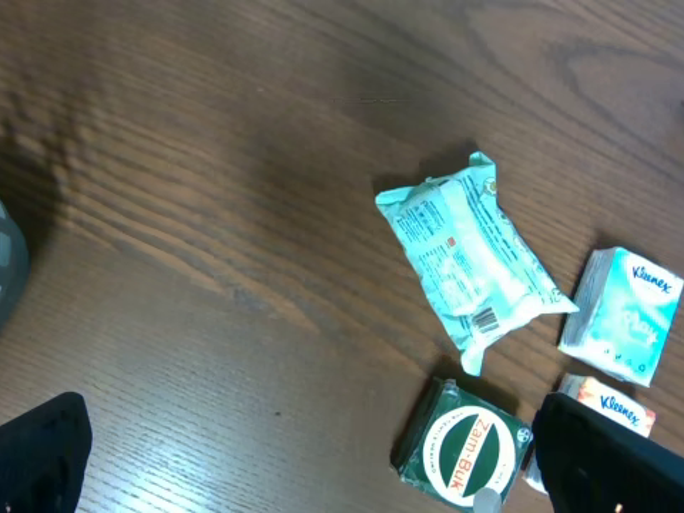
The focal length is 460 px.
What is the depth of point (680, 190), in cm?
33.3
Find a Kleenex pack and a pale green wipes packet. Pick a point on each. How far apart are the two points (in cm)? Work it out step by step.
Kleenex pack: pixel (629, 291), depth ≈ 28.6 cm
Pale green wipes packet: pixel (490, 289), depth ≈ 27.2 cm
Difference in the image plane ≈ 9.2 cm
Depth difference = 28.6 - 27.2 = 1.4 cm
Distance = sqrt(difference in the image plane^2 + depth difference^2) = sqrt(9.2^2 + 1.4^2) = 9.3 cm
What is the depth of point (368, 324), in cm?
29.8
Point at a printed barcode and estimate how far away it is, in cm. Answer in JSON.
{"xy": [483, 319], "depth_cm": 27.3}
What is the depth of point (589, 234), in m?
0.322
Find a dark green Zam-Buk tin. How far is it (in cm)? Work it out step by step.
Pixel: (462, 453)
Opposite edges: (410, 422), (516, 475)
Size in the image = sqrt((516 - 410)^2 + (475 - 422)^2) = 119 px
Real size ≈ 6.6 cm
Depth = focal length * real size / size in the image = 460 * 6.6 / 119 = 25.5 cm
